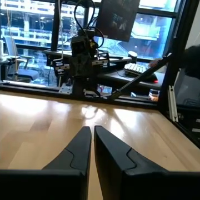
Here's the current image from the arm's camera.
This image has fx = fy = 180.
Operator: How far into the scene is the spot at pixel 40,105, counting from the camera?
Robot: Around 0.634 meters
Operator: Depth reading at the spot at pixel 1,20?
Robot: Around 2.928 meters
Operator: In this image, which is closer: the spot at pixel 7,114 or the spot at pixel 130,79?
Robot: The spot at pixel 7,114
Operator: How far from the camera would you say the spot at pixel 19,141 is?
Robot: Around 0.400 meters
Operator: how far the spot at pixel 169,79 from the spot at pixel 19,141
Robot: Around 0.622 meters
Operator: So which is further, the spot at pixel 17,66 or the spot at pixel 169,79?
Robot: The spot at pixel 17,66
